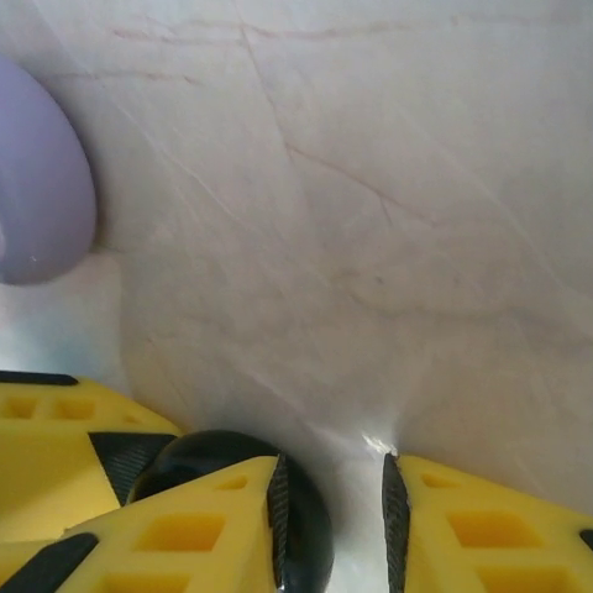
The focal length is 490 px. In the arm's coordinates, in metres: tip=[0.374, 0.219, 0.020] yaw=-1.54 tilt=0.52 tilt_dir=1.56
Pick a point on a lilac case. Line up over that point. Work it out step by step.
Lilac case: at (11, 167)
Spot straight below the gripper: (353, 455)
Gap right in the picture: about -0.061 m
Gap up in the picture: about 0.056 m
Picture right, in the arm's axes = (cos(yaw), sin(yaw)) = (cos(-1.54), sin(-1.54)) = (0.031, -1.000)
Picture up, in the arm's axes = (-sin(yaw), cos(yaw)) = (1.000, 0.031)
Move = gap right * picture right + gap up * picture up = -0.061 * (0.031, -1.000) + 0.056 * (1.000, 0.031) = (0.054, 0.063) m
Goal = tip + move = (0.374, 0.219) + (0.054, 0.063) = (0.428, 0.282) m
Length of the move = sqrt(0.054^2 + 0.063^2) = 0.083 m
Already lined up (within 0.02 m)? 0.083 >= 0.02, so no
